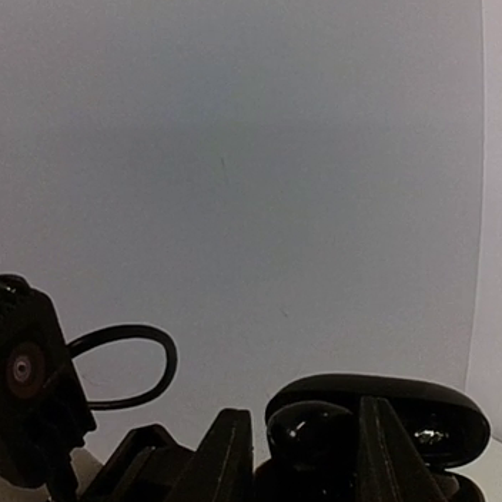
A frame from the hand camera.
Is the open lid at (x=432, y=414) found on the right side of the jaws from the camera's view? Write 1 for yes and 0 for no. 1
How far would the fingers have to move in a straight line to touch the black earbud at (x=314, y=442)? The gap is 5 mm.
